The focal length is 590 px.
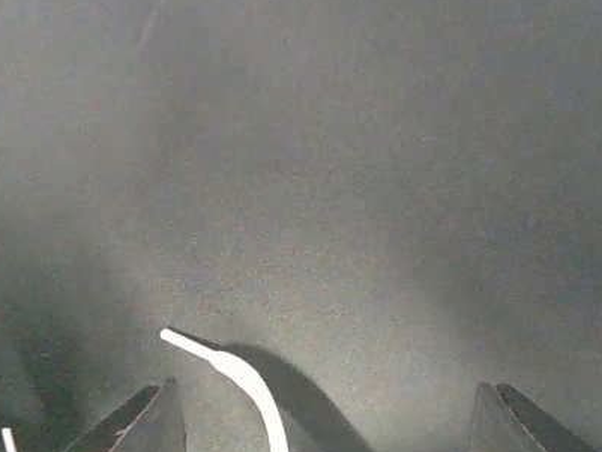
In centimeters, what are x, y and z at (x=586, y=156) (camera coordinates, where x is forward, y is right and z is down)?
(15.2, 7.5, -1.8)

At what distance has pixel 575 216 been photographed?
15.2 centimetres

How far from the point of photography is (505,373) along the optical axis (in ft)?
0.507

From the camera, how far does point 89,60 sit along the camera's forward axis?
0.195 metres

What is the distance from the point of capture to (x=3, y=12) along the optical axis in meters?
0.205

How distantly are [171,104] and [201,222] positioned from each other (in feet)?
0.129

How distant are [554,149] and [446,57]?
0.039 metres

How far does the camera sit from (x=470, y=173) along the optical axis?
16.0 cm

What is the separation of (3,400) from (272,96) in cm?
13.3

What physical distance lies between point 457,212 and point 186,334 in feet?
0.287

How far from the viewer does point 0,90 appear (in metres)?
0.204

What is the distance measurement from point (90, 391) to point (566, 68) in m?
0.170

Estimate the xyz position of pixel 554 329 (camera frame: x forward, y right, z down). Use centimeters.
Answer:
(15.2, 6.6, 2.7)

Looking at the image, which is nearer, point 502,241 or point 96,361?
point 502,241

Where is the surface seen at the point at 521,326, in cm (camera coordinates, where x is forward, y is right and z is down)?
(15.4, 5.8, 2.6)

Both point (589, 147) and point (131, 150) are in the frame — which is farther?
point (131, 150)

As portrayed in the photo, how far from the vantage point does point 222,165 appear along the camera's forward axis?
17.9 centimetres

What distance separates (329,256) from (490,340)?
49 millimetres

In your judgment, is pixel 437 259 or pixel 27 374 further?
pixel 27 374

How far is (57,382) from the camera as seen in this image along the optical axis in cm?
19.1

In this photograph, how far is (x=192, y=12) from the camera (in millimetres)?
185
